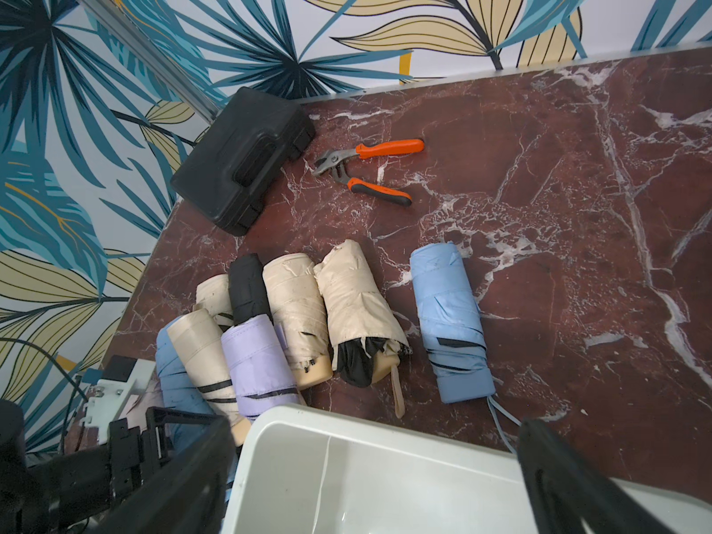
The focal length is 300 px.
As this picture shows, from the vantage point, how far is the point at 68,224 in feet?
1.93

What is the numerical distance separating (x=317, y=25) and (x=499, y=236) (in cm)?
43.4

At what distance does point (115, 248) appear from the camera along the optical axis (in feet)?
2.15

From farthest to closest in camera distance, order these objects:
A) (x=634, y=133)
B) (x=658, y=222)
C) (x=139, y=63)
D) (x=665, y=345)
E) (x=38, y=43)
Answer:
(x=139, y=63) → (x=38, y=43) → (x=634, y=133) → (x=658, y=222) → (x=665, y=345)

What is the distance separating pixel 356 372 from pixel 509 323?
6.77 inches

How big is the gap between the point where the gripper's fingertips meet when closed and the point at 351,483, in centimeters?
27.5

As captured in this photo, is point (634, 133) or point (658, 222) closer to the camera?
point (658, 222)

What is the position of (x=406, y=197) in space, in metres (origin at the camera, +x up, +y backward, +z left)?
(0.088, -0.401, -0.069)

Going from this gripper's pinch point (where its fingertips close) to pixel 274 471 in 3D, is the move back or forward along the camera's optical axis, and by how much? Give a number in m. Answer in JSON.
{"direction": "forward", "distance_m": 0.146}

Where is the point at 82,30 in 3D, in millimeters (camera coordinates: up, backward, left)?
(397, -571, 490)

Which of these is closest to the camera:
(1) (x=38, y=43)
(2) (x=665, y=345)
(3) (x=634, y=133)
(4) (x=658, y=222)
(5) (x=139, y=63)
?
(2) (x=665, y=345)

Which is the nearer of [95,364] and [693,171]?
[693,171]

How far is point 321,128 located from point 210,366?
1.344 ft

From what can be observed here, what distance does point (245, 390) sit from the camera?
345 millimetres

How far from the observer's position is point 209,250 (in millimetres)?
571

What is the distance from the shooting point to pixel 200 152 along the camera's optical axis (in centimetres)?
57.1

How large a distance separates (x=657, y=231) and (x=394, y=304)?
11.33 inches

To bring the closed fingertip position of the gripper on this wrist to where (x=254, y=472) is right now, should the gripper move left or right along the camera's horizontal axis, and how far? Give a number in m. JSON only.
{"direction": "left", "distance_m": 0.081}

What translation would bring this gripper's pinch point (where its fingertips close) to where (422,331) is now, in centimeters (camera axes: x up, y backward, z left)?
(-1.7, -23.1, -6.7)

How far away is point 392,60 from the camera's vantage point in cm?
50.2

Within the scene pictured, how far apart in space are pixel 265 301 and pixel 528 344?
33.1cm

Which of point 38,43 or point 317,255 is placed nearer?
point 317,255

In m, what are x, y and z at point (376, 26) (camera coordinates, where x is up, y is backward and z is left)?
(0.351, -0.462, -0.034)

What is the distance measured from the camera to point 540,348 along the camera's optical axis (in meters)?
0.29

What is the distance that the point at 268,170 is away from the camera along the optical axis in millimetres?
514

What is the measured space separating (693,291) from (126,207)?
903 millimetres

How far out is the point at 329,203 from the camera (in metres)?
0.49
